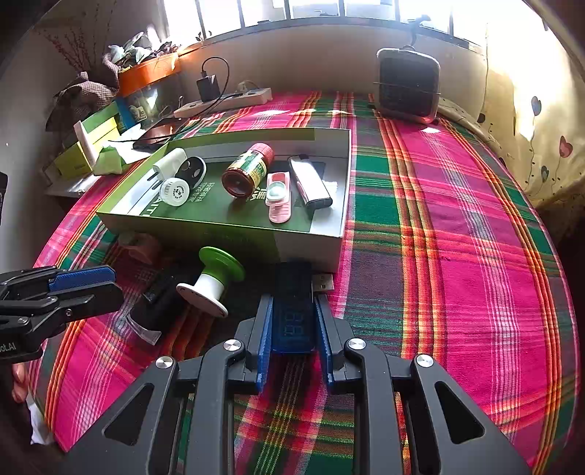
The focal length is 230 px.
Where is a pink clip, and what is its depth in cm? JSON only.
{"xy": [277, 182], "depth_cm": 17.1}
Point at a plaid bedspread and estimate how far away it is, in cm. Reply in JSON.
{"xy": [449, 268], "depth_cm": 13.2}
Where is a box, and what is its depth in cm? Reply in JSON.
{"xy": [197, 228], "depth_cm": 13.9}
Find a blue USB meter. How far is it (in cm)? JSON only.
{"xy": [293, 309], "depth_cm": 11.5}
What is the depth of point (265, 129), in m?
0.22
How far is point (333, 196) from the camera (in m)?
0.19
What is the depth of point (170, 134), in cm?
35.9
